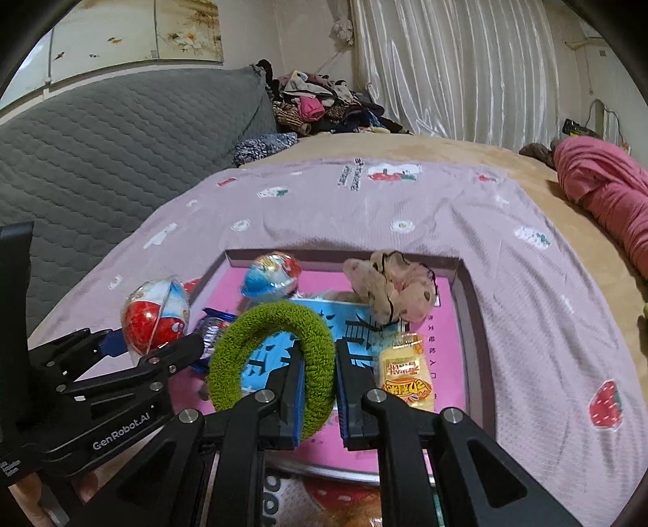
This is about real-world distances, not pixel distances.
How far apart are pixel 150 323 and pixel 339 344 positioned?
4.58 inches

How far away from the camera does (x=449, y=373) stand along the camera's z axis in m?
0.18

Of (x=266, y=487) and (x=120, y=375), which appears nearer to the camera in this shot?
(x=120, y=375)

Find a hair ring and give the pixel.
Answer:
[276,357]

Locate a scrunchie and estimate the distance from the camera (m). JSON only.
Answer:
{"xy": [397, 284], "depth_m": 0.210}

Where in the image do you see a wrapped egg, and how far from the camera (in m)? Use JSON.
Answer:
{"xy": [271, 276], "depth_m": 0.249}

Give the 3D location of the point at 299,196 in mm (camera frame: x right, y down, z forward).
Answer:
(-45, -179, 486)

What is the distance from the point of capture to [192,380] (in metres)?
0.21

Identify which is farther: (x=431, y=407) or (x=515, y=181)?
(x=515, y=181)

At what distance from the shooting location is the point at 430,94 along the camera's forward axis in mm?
1572

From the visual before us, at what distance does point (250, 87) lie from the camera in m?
1.08

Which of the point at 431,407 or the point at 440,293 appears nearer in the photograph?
the point at 431,407

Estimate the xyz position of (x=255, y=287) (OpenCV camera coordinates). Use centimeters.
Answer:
(-6.7, 0.4, 24.8)

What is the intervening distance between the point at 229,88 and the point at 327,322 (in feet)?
4.42

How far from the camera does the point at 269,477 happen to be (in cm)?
14.1

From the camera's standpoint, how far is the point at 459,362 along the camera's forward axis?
0.19 metres

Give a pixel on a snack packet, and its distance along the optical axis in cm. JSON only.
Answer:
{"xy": [405, 375], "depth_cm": 16.4}

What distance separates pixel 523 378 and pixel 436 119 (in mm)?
2357

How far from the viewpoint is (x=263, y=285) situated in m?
0.25

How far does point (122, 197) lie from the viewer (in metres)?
0.53

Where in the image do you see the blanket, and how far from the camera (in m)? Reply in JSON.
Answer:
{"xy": [506, 251], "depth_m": 0.281}

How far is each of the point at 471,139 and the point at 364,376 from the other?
8.530 feet
